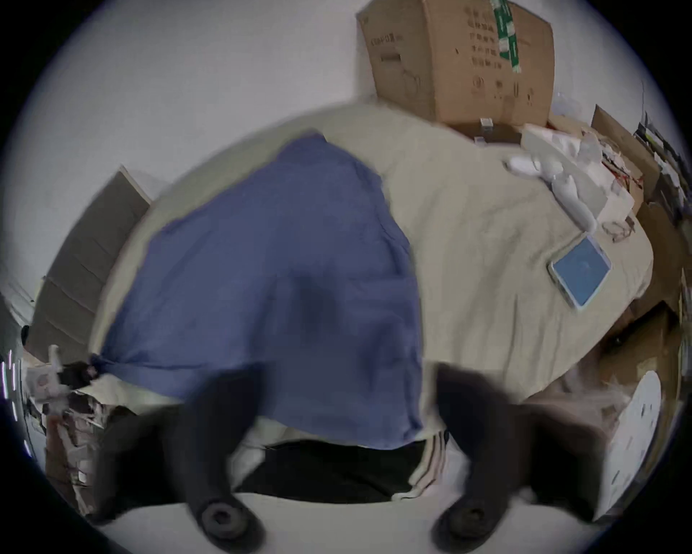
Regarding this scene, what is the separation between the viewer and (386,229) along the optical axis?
9.52 inches

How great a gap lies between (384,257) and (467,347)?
128 mm

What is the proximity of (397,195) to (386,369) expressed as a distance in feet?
0.772

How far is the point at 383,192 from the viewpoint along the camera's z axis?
0.291 meters

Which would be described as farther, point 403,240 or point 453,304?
point 403,240

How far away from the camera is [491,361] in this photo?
0.144 m

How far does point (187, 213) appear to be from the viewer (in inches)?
17.59

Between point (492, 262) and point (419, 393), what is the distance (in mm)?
161

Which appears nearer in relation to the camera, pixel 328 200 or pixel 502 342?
pixel 502 342

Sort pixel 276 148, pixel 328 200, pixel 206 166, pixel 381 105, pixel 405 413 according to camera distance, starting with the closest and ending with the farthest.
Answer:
1. pixel 405 413
2. pixel 328 200
3. pixel 276 148
4. pixel 381 105
5. pixel 206 166

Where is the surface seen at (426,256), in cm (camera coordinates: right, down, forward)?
(9.0, -2.3, 21.6)

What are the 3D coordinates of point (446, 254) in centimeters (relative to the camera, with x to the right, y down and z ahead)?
(11.3, -2.6, 21.2)

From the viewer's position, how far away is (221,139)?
785 mm

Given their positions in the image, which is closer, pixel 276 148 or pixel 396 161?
pixel 396 161

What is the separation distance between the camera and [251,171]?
1.539 ft

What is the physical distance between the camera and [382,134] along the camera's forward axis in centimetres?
42.1

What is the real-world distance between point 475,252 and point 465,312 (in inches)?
3.03

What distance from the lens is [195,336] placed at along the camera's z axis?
0.217m

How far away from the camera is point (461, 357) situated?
0.154 meters

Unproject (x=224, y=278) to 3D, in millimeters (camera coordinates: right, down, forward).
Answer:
(-171, 2, 256)

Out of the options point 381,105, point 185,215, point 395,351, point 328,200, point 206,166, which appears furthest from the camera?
point 206,166

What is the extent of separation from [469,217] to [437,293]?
0.414 feet

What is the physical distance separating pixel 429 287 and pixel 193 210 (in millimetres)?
613
